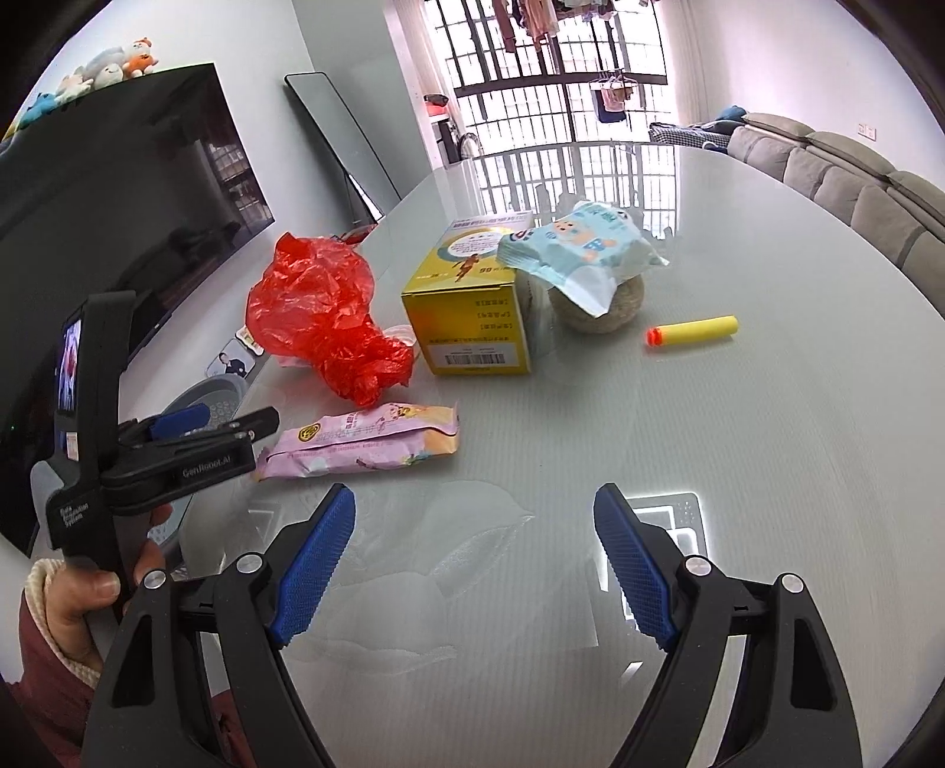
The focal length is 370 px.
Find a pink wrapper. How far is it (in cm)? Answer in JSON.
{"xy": [361, 445], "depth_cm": 19.3}
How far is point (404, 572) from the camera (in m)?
0.157
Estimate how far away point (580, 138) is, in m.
2.980
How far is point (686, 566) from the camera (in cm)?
6.8
